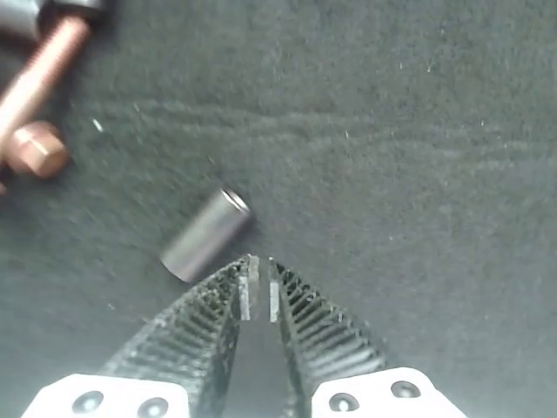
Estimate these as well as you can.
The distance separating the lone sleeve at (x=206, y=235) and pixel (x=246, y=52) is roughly 3 inches.
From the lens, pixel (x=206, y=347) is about 4 inches away.
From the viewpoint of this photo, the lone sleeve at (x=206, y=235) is 6 inches away.
